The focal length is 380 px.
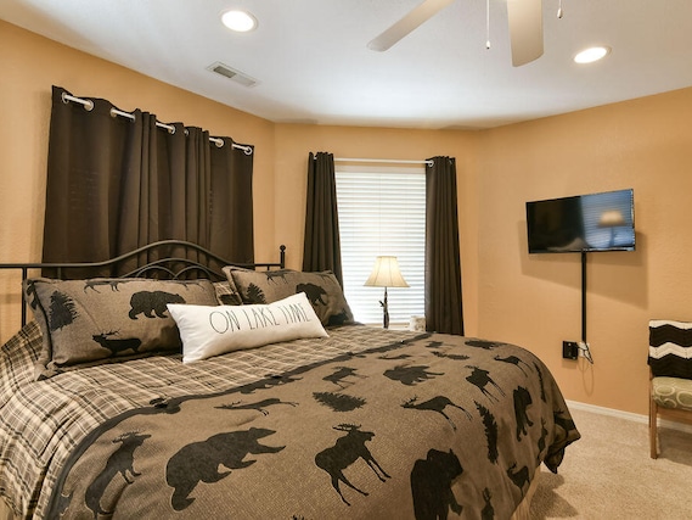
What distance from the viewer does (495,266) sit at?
144 inches

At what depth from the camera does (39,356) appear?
1.59 metres

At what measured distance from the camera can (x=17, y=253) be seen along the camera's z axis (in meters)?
2.00

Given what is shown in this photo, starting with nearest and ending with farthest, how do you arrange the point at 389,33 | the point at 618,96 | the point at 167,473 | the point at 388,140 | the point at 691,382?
1. the point at 167,473
2. the point at 389,33
3. the point at 691,382
4. the point at 618,96
5. the point at 388,140

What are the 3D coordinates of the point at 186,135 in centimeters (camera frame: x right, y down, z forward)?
(-115, -89, 274)

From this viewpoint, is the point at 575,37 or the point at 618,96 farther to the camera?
the point at 618,96

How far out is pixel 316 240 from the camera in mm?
3394

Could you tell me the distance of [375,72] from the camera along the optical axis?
2535 mm

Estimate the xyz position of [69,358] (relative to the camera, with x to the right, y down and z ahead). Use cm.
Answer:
(-110, 39, 151)

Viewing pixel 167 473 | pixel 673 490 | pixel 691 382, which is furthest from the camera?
pixel 691 382

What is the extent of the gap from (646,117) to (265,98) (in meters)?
2.91

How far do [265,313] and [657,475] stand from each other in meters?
2.40

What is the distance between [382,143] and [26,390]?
125 inches

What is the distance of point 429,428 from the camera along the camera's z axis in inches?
41.9

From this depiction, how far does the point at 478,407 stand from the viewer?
129cm

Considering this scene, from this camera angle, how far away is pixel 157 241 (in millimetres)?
2525

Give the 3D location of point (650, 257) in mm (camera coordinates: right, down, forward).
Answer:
(2301, -18, 2914)

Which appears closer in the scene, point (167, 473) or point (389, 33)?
point (167, 473)

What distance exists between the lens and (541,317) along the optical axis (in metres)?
3.41

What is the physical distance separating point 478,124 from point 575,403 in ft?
8.49

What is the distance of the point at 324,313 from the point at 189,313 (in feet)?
3.14

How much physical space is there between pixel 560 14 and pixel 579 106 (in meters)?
2.10

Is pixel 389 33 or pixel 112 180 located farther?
pixel 112 180
